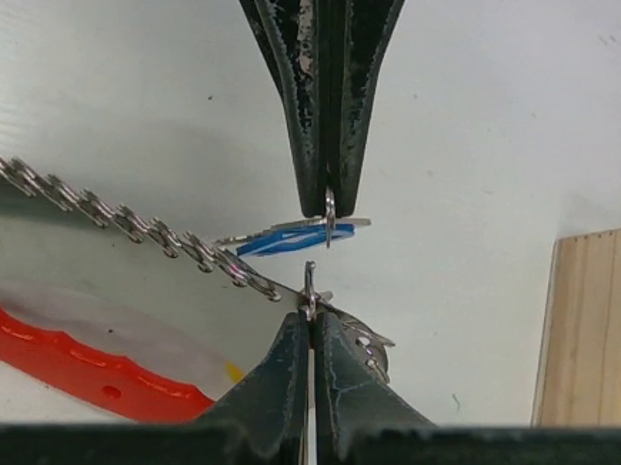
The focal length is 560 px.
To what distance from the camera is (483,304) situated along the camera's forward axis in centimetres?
30.9

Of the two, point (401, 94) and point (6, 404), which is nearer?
point (6, 404)

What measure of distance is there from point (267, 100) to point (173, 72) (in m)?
0.04

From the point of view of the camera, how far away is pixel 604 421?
0.28 meters

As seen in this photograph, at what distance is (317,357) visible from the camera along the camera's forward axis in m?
0.11

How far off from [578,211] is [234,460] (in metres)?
0.38

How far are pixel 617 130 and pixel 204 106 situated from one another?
312 mm

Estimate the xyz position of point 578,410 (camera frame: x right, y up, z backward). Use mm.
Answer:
(146, -96, -293)

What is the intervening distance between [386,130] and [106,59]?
0.456ft

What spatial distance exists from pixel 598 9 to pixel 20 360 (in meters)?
0.44

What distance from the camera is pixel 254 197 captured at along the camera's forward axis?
24.9cm

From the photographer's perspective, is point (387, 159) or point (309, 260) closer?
point (309, 260)

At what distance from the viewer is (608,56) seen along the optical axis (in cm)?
41.0

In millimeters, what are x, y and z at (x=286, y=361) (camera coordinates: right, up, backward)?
(-5, -25, -105)

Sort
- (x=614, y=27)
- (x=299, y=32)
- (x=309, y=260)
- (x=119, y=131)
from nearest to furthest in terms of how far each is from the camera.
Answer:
1. (x=299, y=32)
2. (x=119, y=131)
3. (x=309, y=260)
4. (x=614, y=27)

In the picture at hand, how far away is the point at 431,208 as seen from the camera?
30.1 cm

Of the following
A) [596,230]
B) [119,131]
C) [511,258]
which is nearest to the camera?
[119,131]

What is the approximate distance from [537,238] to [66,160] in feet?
0.87

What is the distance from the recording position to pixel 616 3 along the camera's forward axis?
1.391 feet

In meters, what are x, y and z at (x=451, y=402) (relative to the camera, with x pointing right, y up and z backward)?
(0.074, -0.090, -0.287)

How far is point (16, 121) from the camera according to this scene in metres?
0.21

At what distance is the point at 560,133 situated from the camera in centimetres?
36.8

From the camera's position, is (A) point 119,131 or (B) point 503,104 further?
(B) point 503,104
